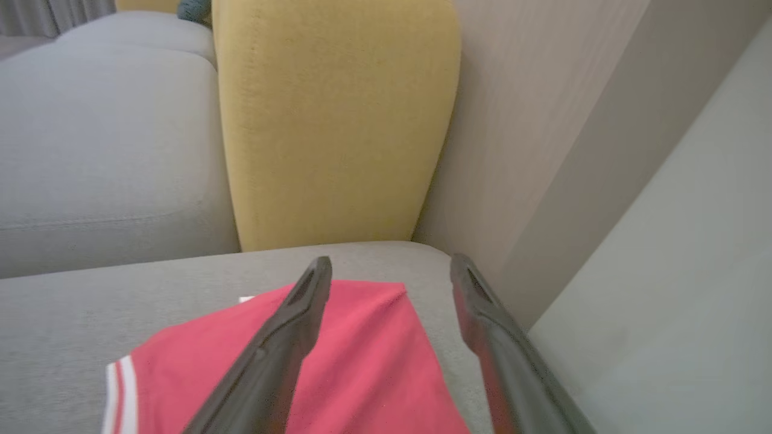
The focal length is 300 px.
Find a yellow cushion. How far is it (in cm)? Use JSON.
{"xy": [332, 121], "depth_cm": 35.7}
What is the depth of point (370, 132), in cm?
38.4
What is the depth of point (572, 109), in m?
0.30
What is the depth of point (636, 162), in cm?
30.1
